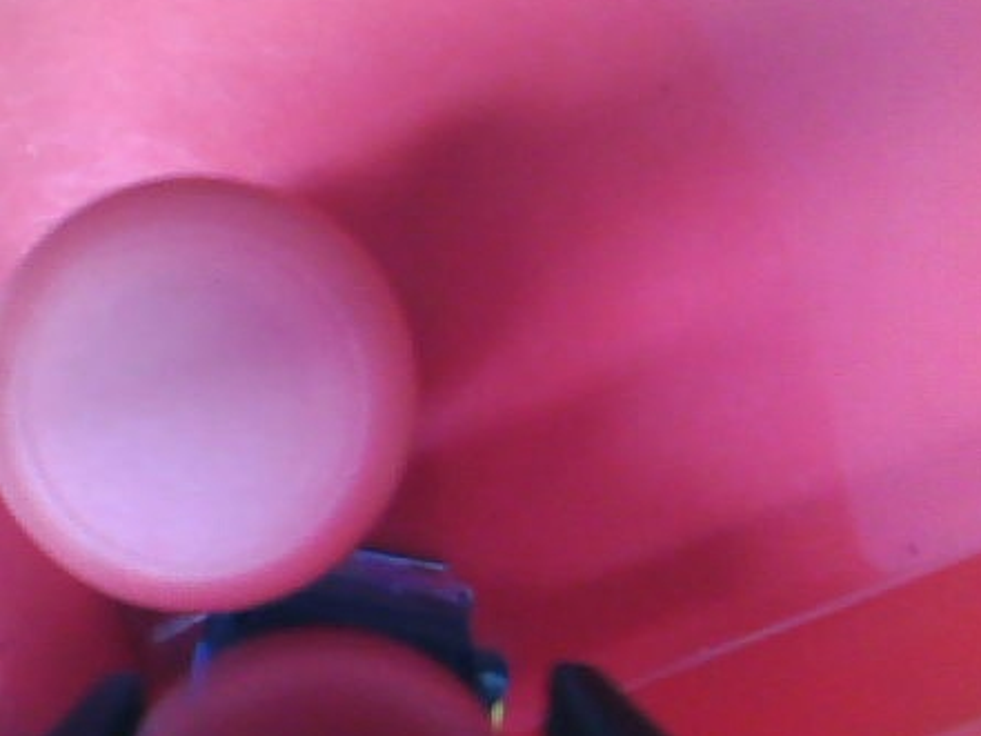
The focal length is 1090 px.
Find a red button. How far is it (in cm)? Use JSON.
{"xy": [199, 390], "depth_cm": 9.5}
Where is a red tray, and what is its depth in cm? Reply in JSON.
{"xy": [710, 239], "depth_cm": 17.1}
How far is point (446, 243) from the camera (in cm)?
17.0
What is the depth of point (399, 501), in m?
0.175
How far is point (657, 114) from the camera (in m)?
0.169
